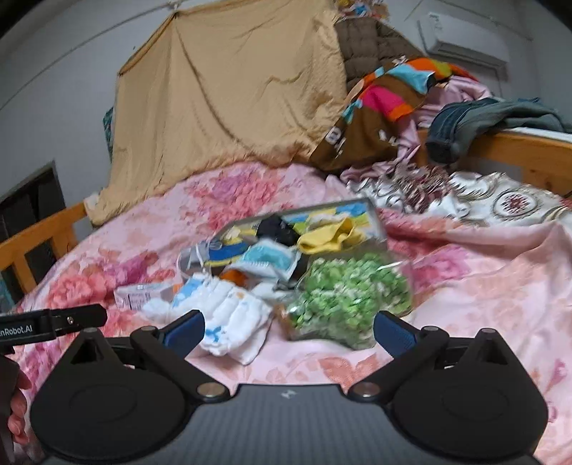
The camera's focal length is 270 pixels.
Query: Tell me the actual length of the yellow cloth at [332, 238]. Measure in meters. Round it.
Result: Roughly 0.09 m.
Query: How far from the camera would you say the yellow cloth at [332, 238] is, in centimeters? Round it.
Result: Roughly 36 cm.
